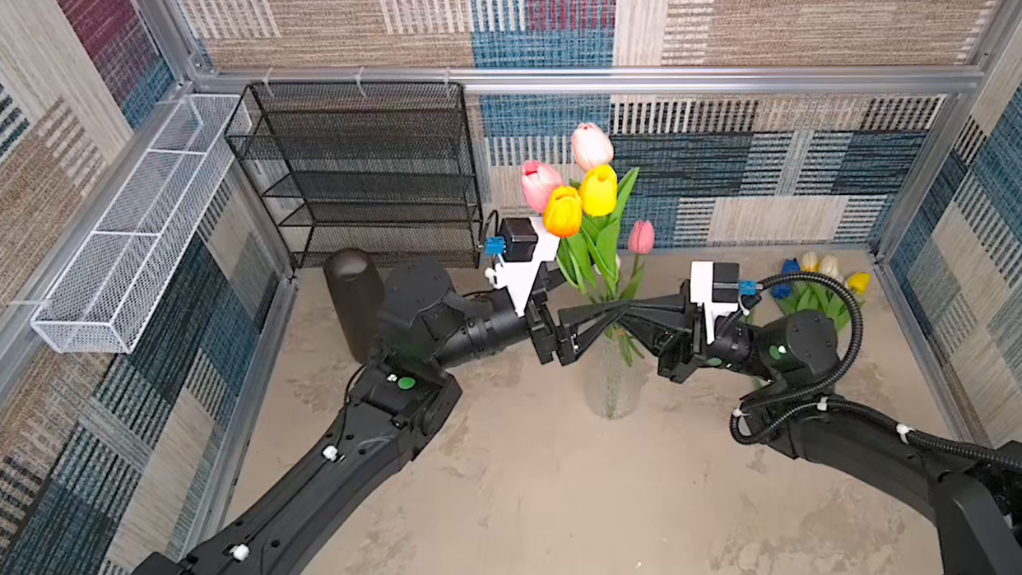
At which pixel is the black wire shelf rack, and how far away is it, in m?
(383, 171), 1.130 m
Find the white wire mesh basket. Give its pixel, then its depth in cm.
(99, 297), 71.4 cm
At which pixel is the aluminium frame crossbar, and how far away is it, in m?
(959, 80), 0.992 m
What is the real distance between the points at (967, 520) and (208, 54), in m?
1.103
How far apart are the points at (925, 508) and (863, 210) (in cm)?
85.4
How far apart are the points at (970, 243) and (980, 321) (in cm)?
12.9
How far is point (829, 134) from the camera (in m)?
1.101
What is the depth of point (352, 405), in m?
0.547
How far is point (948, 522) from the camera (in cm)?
47.6
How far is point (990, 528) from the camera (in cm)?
45.8
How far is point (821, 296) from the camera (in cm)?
112.4
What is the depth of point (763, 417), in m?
0.672
